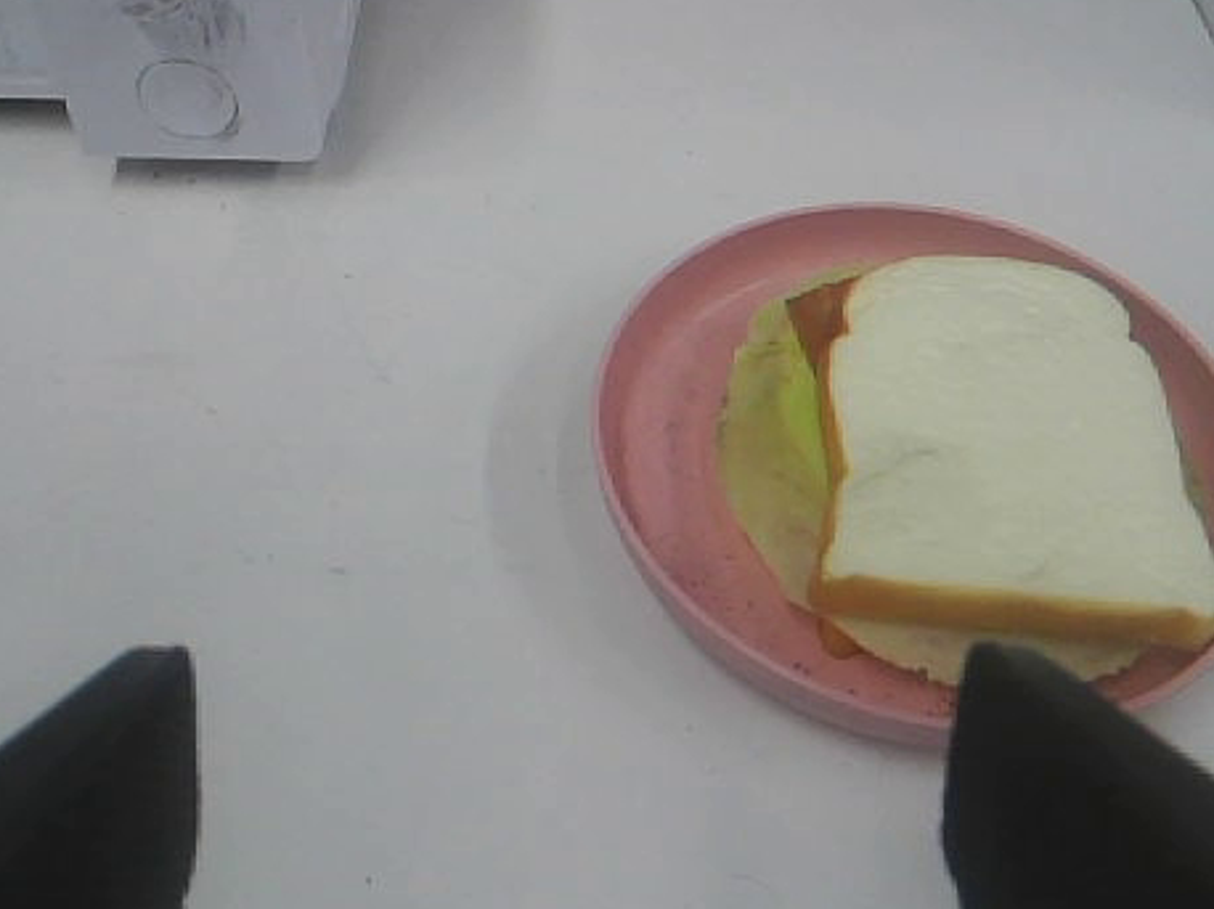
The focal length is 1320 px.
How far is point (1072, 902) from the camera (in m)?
0.097
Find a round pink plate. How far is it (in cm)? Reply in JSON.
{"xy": [679, 329], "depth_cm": 46.7}
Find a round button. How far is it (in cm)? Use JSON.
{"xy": [186, 96], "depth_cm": 49.7}
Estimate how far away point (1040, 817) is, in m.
0.102
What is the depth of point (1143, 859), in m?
0.087
